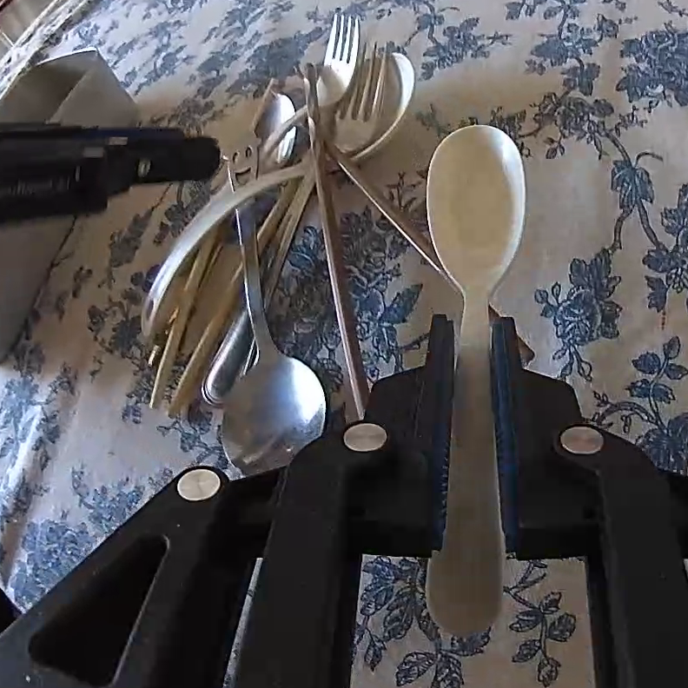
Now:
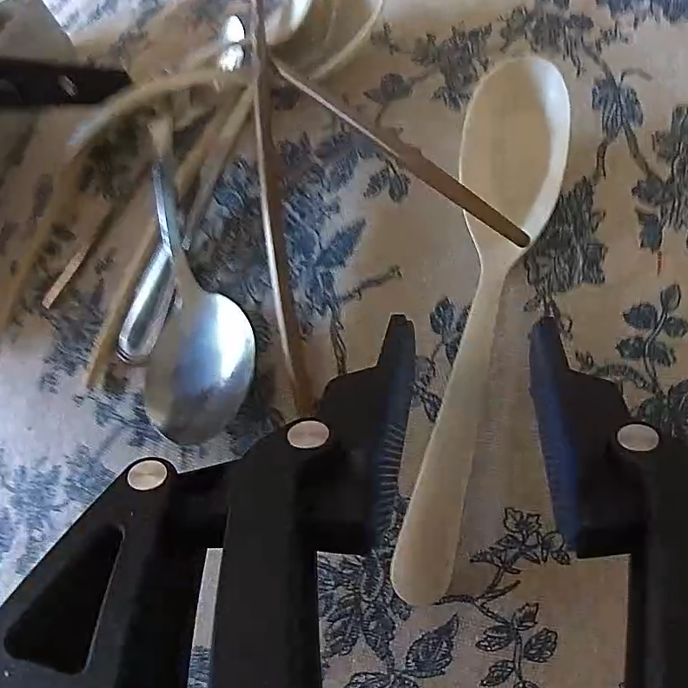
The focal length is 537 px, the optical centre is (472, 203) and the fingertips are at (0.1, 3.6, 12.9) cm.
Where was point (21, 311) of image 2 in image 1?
[101, 351]
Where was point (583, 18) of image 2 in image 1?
[604, 104]
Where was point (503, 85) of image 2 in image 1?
[535, 167]
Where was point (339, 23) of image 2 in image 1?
[383, 110]
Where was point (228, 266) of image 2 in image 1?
[302, 319]
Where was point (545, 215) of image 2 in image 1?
[570, 279]
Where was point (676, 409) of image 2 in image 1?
[674, 438]
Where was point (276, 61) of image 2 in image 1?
[331, 143]
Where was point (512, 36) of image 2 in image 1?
[543, 121]
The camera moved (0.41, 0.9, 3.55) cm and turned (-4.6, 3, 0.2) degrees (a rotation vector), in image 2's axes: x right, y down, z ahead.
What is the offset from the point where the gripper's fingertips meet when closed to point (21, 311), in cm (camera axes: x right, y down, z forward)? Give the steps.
Same point in image 1: (101, 351)
Lens distortion: too large to triangulate
Depth ~ 16.4 cm
Right of the camera ~ -19.2 cm
Down from the camera ~ 4.6 cm
Offset = (right, down, depth) - fingertips = (-19.2, 4.6, 16.4) - (0.1, 3.6, 12.9) = (-19.3, 1.0, 3.5) cm
Between the fingers? no
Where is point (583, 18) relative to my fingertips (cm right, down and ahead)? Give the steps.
Same point in image 1: (604, 104)
Lens distortion: too large to triangulate
Depth ~ 20.4 cm
Right of the camera ~ 4.5 cm
Down from the camera ~ -7.5 cm
Offset = (right, down, depth) - fingertips = (4.5, -7.5, 20.4) - (0.1, 3.6, 12.9) = (4.4, -11.1, 7.5) cm
Between the fingers? no
